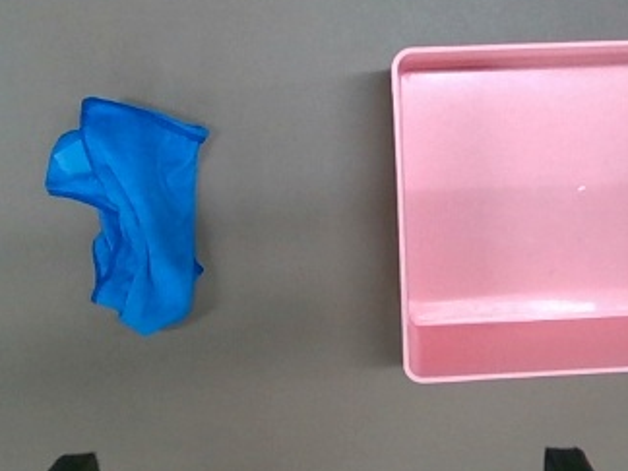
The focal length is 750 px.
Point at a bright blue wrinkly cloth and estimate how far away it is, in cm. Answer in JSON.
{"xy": [128, 159], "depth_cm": 59.0}
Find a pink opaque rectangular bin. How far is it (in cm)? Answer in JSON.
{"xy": [621, 206], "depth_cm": 62.2}
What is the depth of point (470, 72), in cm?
60.8
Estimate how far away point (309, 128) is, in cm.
61.7
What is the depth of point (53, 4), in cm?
60.1
